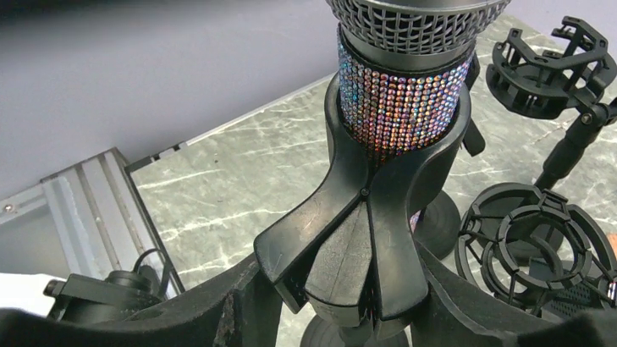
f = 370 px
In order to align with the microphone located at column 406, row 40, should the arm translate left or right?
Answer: Pretty sure it's right.
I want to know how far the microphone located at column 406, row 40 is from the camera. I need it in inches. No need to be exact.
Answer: About 3 inches from the camera.
